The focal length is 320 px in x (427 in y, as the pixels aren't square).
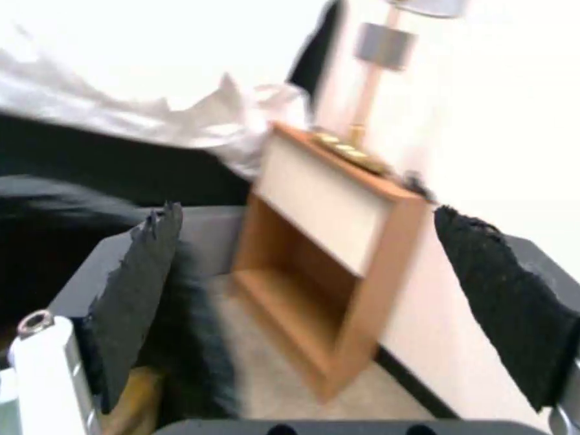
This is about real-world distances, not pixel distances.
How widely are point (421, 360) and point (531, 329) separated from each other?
99.0 centimetres

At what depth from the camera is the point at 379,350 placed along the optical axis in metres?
1.030

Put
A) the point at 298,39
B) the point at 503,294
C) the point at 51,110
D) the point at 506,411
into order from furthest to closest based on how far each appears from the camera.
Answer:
the point at 298,39 > the point at 506,411 > the point at 51,110 > the point at 503,294

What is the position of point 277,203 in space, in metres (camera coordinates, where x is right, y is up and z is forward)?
(-0.036, 0.029, 0.881)

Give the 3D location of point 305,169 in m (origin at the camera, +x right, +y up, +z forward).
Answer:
(0.041, 0.093, 0.821)

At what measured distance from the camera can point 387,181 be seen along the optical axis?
0.825m

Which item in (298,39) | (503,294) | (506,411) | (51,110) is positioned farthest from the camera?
(298,39)

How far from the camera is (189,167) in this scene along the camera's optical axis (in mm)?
855

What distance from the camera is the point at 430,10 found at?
848mm

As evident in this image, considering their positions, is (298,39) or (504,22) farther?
(298,39)

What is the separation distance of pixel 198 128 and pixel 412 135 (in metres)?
0.641

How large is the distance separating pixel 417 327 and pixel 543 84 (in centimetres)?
58.2

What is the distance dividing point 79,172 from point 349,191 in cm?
59.0

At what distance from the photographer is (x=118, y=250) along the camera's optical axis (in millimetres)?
87

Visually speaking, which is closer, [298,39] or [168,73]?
[168,73]

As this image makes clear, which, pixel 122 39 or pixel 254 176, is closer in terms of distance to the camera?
pixel 122 39

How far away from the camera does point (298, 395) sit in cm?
79.3

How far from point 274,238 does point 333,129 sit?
365 mm

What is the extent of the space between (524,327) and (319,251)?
1.074 metres

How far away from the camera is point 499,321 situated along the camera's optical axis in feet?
0.304

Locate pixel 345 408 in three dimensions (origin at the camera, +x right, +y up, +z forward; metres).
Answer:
(0.144, -0.374, 0.826)

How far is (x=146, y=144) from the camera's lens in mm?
738

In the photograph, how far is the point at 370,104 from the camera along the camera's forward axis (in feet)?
3.476
